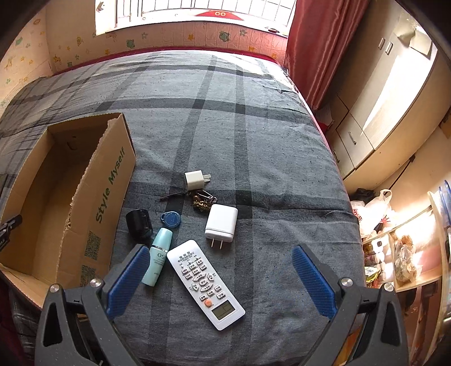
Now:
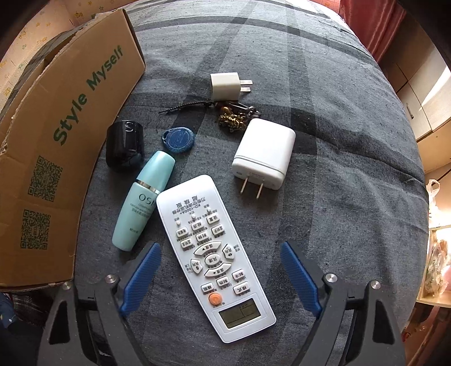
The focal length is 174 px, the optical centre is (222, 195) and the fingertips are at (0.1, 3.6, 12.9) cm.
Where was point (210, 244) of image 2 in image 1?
[200, 274]
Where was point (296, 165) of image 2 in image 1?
[240, 226]
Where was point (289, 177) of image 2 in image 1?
[237, 234]
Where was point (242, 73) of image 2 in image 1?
[203, 165]
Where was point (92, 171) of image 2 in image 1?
[114, 239]
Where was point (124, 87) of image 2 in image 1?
[126, 178]
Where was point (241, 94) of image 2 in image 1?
[204, 183]
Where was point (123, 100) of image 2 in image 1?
[126, 187]
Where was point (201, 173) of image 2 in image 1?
[188, 238]
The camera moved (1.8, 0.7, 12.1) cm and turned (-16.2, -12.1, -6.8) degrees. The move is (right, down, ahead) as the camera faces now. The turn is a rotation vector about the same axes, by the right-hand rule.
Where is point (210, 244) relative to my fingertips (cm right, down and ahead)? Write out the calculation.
Same point in image 1: (200, 274)
Lens distortion: too large to triangulate
Depth ≈ 11.7 cm
Right of the camera = (x − centre x) × depth ÷ focal length = (210 − 222) × 11.7 ÷ 174 = -0.8 cm
Down from the camera = (y − centre y) × depth ÷ focal length = (244 − 195) × 11.7 ÷ 174 = 3.3 cm
From the fingertips = (right, down, depth) − fingertips = (-0.8, 3.3, 11.7) − (0.1, 3.6, 12.9) = (-0.9, -0.3, -1.2) cm
Would the fingertips close on that exact spot? yes
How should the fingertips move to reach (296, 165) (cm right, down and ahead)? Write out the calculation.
Same point in image 1: (240, 226)
Lens distortion: too large to triangulate
Depth ≈ 14.3 cm
Right of the camera ≈ 6.5 cm
Down from the camera ≈ -2.7 cm
From the fingertips = (right, down, depth) − fingertips = (6.5, -2.7, 14.3) − (0.1, 3.6, 12.9) = (6.4, -6.3, 1.4) cm
Would the fingertips close on that exact spot? no
